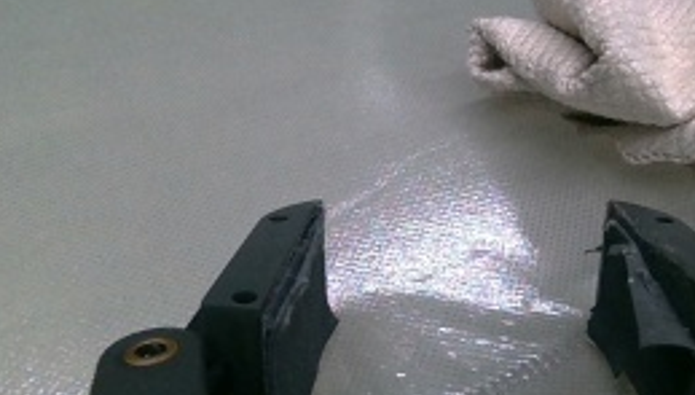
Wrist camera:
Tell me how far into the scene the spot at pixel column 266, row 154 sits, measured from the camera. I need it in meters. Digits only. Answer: 0.146
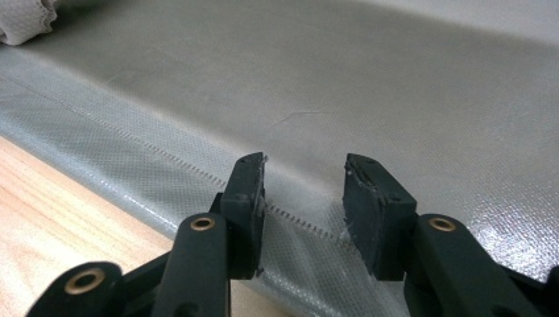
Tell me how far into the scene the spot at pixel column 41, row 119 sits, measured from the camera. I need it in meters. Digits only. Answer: 0.143
